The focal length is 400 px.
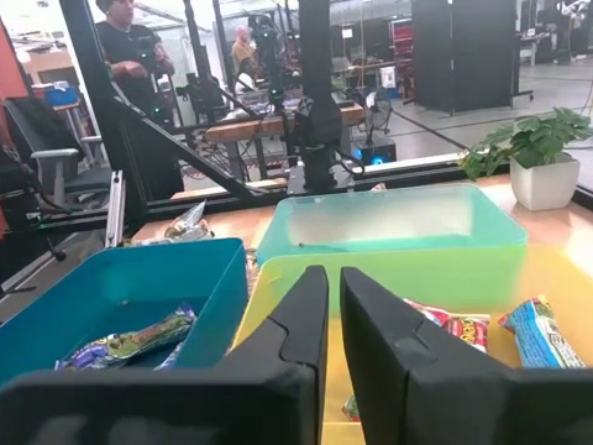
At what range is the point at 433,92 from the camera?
4.33m

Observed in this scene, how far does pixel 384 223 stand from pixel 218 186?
43.1 centimetres

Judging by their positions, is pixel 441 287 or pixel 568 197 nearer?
pixel 441 287

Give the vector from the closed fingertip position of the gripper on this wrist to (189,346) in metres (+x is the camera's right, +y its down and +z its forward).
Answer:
(-0.088, 0.070, 0.177)

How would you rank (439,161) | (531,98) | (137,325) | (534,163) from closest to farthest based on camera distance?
(137,325) < (534,163) < (439,161) < (531,98)

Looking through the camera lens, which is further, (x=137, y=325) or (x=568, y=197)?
(x=568, y=197)

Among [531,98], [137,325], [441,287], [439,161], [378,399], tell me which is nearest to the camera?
[378,399]

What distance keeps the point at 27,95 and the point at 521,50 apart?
4.47 metres

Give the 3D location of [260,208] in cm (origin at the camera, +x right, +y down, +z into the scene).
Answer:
(-6.9, -2.7, 76.4)

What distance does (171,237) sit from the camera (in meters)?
0.64

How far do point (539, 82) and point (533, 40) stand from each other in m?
0.43

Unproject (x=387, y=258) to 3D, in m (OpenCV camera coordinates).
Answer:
(0.081, 0.032, 0.355)

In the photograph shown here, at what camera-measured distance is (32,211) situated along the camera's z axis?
0.80 m

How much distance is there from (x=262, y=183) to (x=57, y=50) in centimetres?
334.6

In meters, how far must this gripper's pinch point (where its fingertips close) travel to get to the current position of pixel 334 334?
0.28

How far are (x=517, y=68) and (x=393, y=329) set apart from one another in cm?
483.1

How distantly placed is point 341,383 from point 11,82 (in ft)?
9.75

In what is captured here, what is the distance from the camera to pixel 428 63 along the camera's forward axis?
426.8 centimetres

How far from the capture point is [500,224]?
41.3 cm

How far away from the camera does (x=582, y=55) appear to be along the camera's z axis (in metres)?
3.86

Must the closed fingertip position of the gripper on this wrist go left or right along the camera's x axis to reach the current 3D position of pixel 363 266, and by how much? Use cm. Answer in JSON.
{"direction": "right", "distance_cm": 4.9}

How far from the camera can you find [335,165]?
783 millimetres

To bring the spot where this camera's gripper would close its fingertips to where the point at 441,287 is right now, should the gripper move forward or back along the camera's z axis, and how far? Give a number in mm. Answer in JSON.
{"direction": "forward", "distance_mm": 249}

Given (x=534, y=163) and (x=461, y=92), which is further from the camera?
(x=461, y=92)

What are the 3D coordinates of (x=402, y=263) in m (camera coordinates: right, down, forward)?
(0.094, 0.037, 0.355)

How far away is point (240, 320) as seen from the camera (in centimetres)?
38.9

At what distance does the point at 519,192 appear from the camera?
571 millimetres
